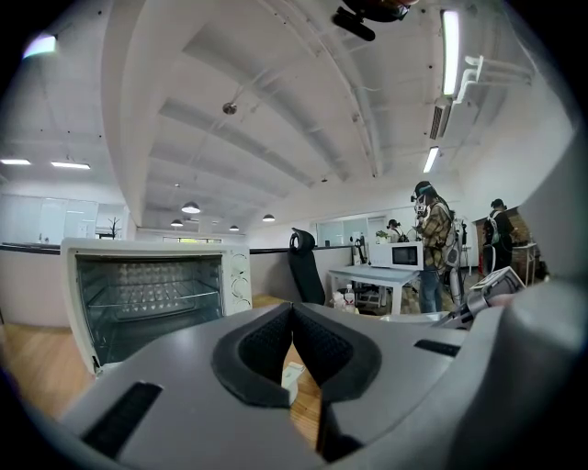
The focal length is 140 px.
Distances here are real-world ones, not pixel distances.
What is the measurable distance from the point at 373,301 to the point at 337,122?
363.0 cm

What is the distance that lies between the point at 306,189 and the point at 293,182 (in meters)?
0.875

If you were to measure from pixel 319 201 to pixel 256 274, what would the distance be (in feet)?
17.531

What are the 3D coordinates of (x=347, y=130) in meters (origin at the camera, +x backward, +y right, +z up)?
(-2.630, 1.347, 2.455)

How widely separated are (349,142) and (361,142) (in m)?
0.394

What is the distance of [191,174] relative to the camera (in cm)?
355.4

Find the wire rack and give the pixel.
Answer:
(152, 298)

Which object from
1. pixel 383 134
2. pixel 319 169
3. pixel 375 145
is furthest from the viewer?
pixel 319 169

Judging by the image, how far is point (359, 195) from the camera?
472.8 centimetres

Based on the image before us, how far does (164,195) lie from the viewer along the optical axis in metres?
3.970

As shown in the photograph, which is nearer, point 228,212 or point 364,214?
point 364,214

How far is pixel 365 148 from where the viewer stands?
2929 mm

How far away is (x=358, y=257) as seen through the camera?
7.532 ft

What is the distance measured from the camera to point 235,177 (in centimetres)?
432.5

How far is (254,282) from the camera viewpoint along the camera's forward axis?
0.726m

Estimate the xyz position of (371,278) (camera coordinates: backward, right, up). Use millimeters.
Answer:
(-1035, 684, -356)

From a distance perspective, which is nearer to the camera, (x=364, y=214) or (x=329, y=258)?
(x=329, y=258)

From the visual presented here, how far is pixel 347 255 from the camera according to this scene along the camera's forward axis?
7.528 ft
